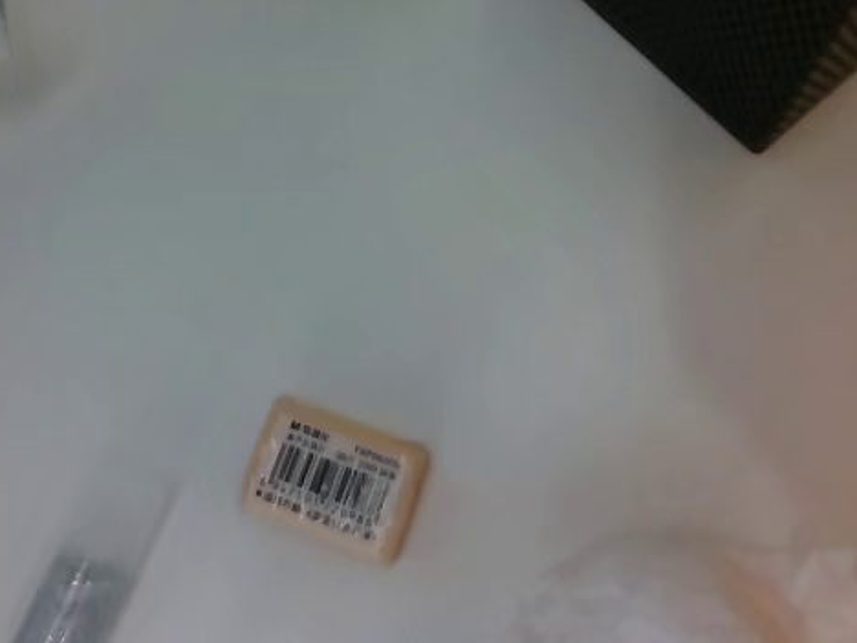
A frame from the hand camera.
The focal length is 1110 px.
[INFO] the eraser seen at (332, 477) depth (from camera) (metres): 0.210
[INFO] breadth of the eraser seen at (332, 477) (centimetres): 2.2
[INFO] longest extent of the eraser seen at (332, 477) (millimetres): 33
